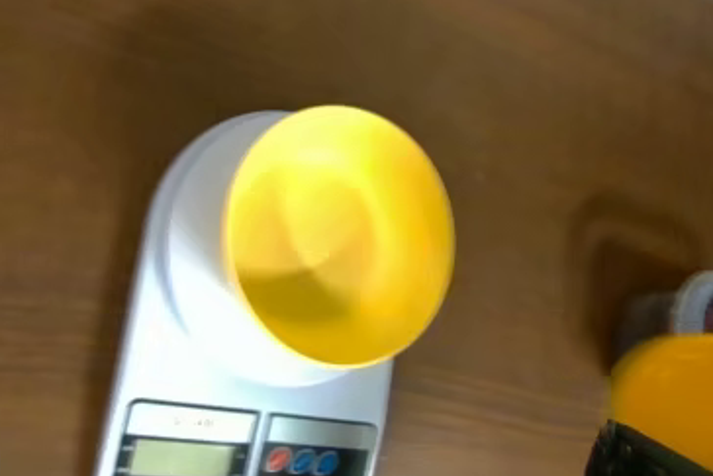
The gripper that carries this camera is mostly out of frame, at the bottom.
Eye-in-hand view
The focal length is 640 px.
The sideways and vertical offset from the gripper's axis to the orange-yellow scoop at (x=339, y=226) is 2.2 cm right and 7.6 cm down.
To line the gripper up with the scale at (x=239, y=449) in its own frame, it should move 3.0 cm left and 17.3 cm down.
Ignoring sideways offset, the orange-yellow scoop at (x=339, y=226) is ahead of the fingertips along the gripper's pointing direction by 23.4 cm.
